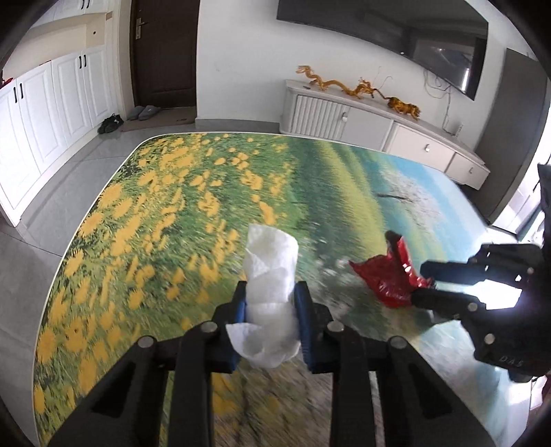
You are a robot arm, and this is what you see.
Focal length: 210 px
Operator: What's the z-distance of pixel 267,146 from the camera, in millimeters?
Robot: I'd estimate 272 mm.
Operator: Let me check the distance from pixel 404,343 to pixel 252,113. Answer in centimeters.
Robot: My estimate is 148.0 cm.
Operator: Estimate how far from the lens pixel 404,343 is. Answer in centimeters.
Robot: Its depth is about 6.2 cm.
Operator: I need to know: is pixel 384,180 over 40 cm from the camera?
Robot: no
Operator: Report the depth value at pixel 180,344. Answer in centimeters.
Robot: About 6.4 cm.
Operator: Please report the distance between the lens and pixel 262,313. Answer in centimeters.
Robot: Maybe 9.8 cm.
